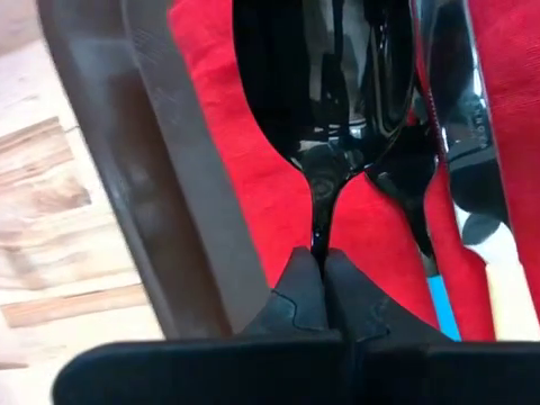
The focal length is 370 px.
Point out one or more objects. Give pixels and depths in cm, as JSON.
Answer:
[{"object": "blue-handled fork", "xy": [435, 295], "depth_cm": 12.9}, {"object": "black spoon", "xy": [298, 91], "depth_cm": 9.5}, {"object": "pale-handled knife", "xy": [505, 276], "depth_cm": 11.6}]

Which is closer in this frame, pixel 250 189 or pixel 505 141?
pixel 505 141

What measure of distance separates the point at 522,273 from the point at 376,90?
0.261 ft

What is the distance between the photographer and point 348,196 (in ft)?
0.43

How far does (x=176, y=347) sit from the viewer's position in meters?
0.04

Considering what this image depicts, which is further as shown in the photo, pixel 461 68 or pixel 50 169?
pixel 50 169

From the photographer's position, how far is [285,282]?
0.08 m

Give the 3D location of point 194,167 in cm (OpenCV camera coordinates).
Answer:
(-3.2, -1.5, 15.7)

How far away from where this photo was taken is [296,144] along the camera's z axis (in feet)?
0.32

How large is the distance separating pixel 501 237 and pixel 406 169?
0.124ft

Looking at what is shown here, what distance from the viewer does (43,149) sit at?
0.604ft

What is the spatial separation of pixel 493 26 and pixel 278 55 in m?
0.06

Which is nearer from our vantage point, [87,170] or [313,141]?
[313,141]

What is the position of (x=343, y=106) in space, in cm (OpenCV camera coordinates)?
(1.9, -2.5, 9.4)

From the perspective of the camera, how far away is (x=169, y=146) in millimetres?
157

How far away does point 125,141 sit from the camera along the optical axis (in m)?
0.15

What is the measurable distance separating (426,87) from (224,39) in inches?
2.59

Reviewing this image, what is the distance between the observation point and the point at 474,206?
0.378 ft
